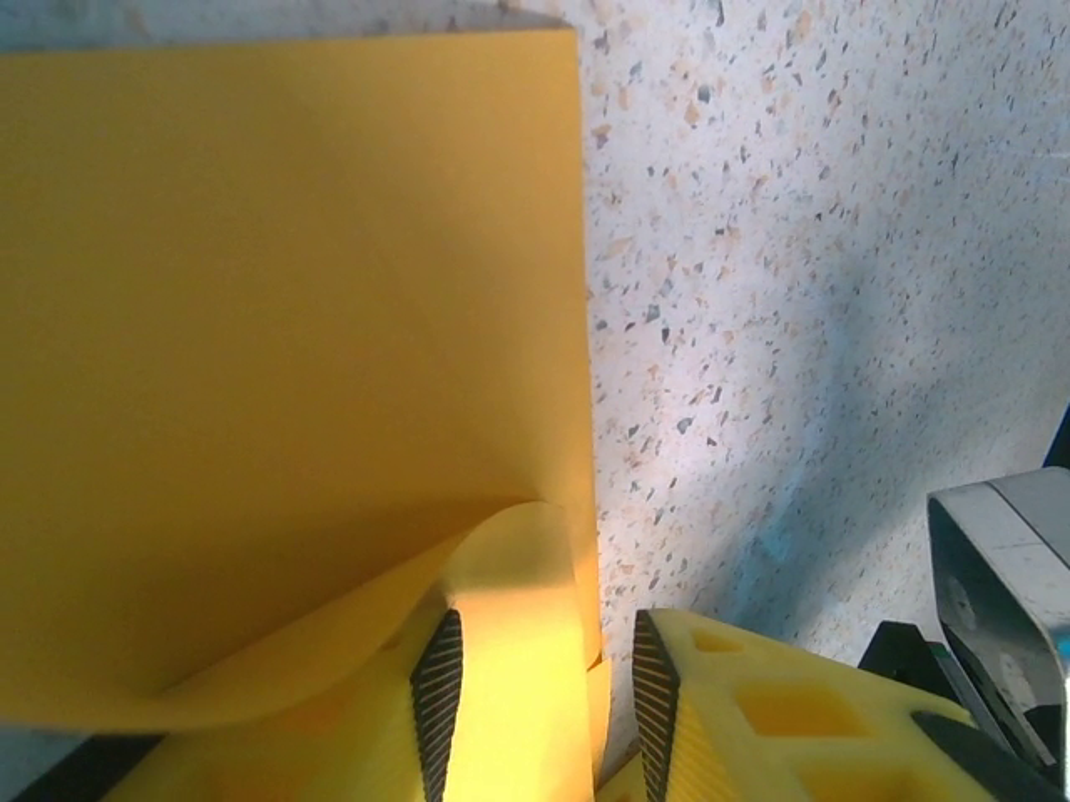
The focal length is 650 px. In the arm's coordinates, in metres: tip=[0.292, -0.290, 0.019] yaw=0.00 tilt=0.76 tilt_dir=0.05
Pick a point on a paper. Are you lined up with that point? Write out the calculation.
Paper: at (295, 321)
Going straight down, the gripper lands at: (514, 615)
Error right in the image: about -0.025 m
Error up in the image: about 0.051 m
Image right, in the arm's axes = (cos(yaw), sin(yaw)) = (cos(0.00), sin(0.00)) = (1.000, 0.000)
Image up, in the arm's axes = (-sin(yaw), cos(yaw)) = (0.000, 1.000)
Move = error right * image right + error up * image up = -0.025 * (1.000, 0.000) + 0.051 * (0.000, 1.000) = (-0.025, 0.051) m
Target = tip + move = (0.292, -0.290) + (-0.025, 0.051) = (0.267, -0.239) m
Length of the move = sqrt((-0.025)^2 + 0.051^2) = 0.057 m
Lined up (within 0.02 m)? 0.057 >= 0.02, so no
